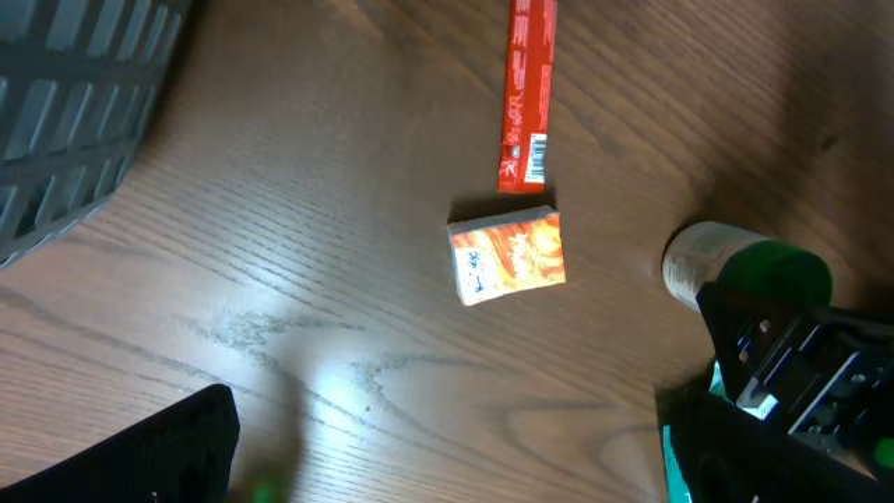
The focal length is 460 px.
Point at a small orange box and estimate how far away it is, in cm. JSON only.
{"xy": [507, 245], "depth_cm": 29.4}
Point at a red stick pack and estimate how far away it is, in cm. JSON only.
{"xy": [523, 109], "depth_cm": 29.3}
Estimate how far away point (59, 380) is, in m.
0.300
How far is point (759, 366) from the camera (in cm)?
22.9
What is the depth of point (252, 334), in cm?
31.4
